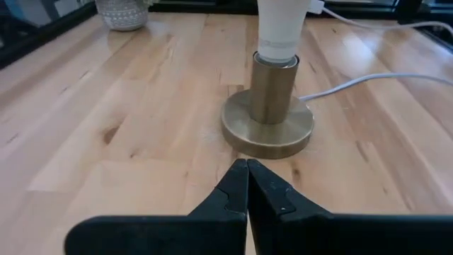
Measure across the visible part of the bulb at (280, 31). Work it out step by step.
Real span ≈ 3.2 cm
Opposite edges: (259, 31), (301, 31)
Apparent span = 301 - 259 = 42 px
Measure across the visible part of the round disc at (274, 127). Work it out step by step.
Real span ≈ 9.0 cm
Opposite edges: (222, 119), (310, 133)
Apparent span = sqrt((310 - 222)^2 + (133 - 119)^2) = 89 px
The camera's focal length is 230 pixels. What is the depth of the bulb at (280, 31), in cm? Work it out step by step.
Depth = focal length * real span / apparent span = 230 * 3.2 / 42 = 17.5 cm
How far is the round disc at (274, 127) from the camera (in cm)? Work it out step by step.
Depth = focal length * real span / apparent span = 230 * 9.0 / 89 = 23.3 cm
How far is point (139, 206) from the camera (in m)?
0.172
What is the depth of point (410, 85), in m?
0.330
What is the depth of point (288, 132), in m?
0.226
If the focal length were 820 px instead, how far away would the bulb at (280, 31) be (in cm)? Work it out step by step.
Depth = focal length * real span / apparent span = 820 * 3.2 / 42 = 62.5 cm
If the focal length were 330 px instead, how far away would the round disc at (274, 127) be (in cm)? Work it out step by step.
Depth = focal length * real span / apparent span = 330 * 9.0 / 89 = 33.4 cm
